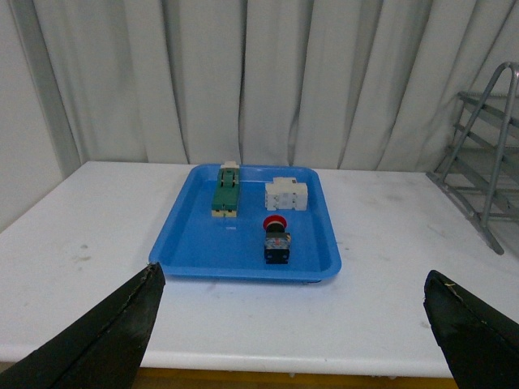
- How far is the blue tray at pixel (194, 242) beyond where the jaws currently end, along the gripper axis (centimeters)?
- Approx. 33.7cm.
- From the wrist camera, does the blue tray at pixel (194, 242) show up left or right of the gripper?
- Left.
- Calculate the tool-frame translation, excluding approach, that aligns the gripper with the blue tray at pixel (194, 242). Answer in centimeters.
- 11.2cm to the left, then 25.0cm down.
